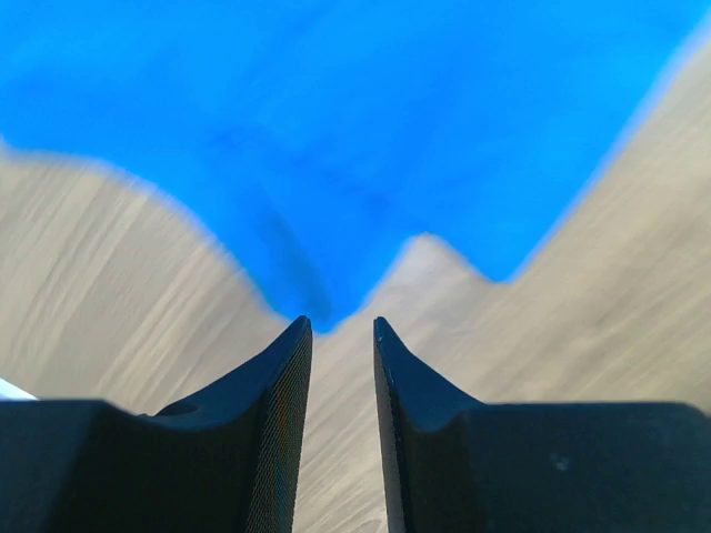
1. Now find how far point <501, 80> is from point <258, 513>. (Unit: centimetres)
18.7cm
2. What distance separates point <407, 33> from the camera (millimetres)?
180mm
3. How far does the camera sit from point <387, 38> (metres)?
0.181m
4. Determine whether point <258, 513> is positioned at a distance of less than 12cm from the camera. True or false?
True
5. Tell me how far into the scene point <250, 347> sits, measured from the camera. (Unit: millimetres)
240mm
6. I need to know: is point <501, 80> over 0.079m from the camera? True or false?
True
